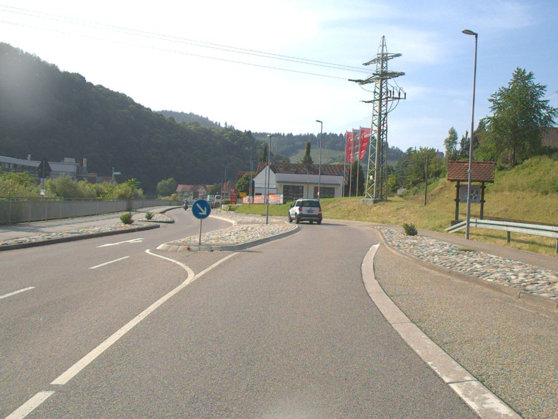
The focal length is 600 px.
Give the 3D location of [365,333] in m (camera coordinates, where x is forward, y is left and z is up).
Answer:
(6.91, -1.01, -1.38)

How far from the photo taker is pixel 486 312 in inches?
324

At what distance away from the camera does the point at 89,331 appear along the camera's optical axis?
276 inches

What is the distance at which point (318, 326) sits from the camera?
24.0ft

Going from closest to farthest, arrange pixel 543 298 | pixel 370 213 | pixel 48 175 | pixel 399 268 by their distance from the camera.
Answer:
pixel 543 298
pixel 399 268
pixel 48 175
pixel 370 213

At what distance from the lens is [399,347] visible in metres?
6.29

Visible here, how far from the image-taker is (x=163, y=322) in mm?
7641

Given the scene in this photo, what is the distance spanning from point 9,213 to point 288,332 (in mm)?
24141

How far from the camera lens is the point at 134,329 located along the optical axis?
712 cm

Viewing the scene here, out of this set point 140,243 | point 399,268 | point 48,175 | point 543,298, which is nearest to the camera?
point 543,298

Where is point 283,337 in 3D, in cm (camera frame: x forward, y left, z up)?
(668, -5, -136)

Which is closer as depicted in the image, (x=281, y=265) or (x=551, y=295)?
(x=551, y=295)

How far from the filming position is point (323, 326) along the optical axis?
24.0 ft

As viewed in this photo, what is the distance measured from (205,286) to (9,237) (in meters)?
12.8

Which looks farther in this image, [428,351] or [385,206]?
[385,206]

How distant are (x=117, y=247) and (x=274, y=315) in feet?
41.0

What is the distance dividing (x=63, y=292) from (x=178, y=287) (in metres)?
1.87

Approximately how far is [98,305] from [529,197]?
57284 mm

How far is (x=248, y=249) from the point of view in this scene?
727 inches

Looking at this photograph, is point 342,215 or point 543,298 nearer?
point 543,298

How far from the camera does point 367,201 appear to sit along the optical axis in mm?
49274

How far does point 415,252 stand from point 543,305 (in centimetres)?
797

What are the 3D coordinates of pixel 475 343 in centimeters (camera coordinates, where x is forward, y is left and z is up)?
(634, -212, -138)
